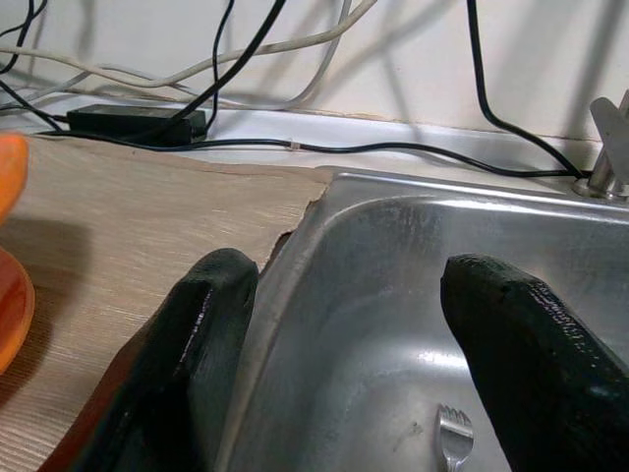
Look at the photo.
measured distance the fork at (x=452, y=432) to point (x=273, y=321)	9 inches
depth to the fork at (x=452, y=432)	12 inches
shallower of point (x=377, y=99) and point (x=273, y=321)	point (x=273, y=321)
